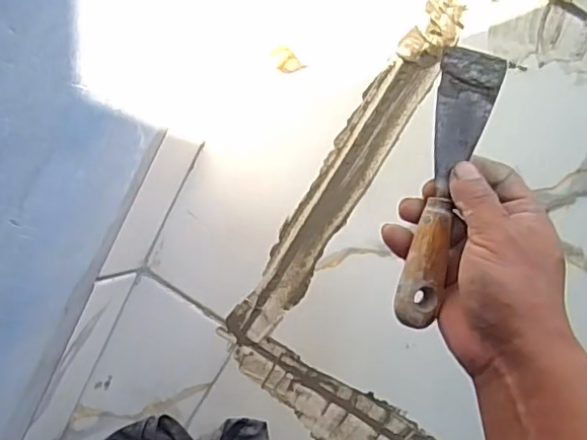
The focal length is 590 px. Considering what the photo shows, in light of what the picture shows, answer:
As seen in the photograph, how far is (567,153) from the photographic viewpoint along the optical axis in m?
0.52

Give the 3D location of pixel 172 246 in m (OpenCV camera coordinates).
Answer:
(-0.114, 0.025, 0.558)

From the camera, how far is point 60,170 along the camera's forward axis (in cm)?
33.3

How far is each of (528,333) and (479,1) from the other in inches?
12.84

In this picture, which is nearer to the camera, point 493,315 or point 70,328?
point 493,315

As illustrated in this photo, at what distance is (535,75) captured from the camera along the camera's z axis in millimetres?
521

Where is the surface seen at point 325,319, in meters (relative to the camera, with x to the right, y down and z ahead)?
(0.030, 0.092, 0.545)

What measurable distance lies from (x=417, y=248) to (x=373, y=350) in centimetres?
19.6

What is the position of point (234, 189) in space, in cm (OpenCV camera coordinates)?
(-5.5, -2.9, 55.0)

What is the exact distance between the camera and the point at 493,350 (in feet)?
1.10

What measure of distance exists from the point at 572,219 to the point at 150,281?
15.11 inches

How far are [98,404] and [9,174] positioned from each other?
34.8 centimetres

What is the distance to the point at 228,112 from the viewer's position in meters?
0.55

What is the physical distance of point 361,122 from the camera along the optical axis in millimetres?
536

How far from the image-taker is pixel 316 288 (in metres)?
0.54

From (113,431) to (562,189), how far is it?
0.47m

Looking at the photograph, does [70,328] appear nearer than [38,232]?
No

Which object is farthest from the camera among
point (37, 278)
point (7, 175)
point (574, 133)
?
point (574, 133)

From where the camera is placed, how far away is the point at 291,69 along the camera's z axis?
538 mm

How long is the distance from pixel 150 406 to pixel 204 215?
0.19 meters

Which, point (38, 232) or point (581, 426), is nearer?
point (581, 426)

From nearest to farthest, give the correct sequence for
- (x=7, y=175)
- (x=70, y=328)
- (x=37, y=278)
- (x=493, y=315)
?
(x=7, y=175), (x=493, y=315), (x=37, y=278), (x=70, y=328)

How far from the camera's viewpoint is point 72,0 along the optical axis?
270 mm
